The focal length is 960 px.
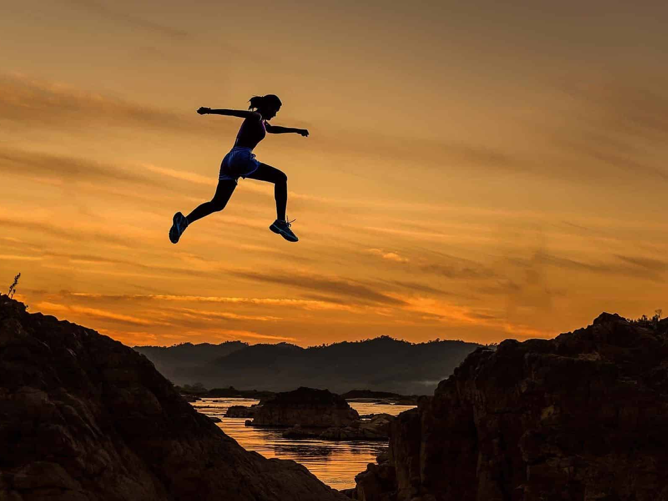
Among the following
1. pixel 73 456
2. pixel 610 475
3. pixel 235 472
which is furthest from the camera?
pixel 610 475

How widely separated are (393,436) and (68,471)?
85.9ft

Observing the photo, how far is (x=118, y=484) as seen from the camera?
55.8 feet

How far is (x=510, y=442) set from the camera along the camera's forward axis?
33575 millimetres

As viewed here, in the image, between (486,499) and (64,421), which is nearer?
(64,421)

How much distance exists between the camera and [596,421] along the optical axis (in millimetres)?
30651

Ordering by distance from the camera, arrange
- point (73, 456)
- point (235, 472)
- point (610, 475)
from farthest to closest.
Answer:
point (610, 475) → point (235, 472) → point (73, 456)

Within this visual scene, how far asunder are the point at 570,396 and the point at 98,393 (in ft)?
57.7

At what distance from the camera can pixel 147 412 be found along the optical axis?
19035 millimetres

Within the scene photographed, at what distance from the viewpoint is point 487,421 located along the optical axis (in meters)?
34.6

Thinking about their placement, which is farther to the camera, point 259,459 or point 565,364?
point 565,364

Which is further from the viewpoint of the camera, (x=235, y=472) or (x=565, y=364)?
(x=565, y=364)

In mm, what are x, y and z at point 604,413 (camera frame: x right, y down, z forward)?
(8630, 5200, 30641)

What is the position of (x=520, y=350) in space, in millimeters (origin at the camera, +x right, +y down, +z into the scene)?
(6646, 3576, 34272)

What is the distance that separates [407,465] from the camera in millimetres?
39103

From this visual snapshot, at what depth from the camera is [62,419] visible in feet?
54.7

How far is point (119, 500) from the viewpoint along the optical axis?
1671 cm

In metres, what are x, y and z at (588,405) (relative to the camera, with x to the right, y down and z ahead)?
(8.16, 4.97, 30.87)

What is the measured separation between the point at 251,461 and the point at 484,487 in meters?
15.7

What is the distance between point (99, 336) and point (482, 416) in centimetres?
1849

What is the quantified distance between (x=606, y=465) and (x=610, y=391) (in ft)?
7.70

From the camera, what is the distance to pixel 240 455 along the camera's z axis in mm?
20307

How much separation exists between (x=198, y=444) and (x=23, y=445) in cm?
424
